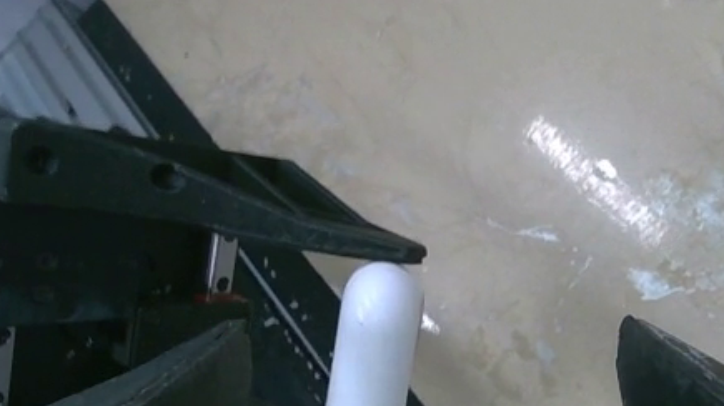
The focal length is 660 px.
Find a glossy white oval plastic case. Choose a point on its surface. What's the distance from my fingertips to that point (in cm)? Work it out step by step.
Where the fingertips would meet: at (431, 332), depth ~ 14.9 cm
Glossy white oval plastic case: at (378, 330), depth ~ 19.1 cm
Ahead = object depth - fingertip depth = 19.1 - 14.9 = 4.2 cm
Right of the fingertips ~ -1.6 cm
Down from the fingertips ~ 0.5 cm
Distance = sqrt(ahead**2 + right**2 + down**2) = sqrt(4.2**2 + (-1.6)**2 + 0.5**2) = 4.5 cm
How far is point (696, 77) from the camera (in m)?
0.372
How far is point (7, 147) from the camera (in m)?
0.167
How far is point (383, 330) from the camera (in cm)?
19.1
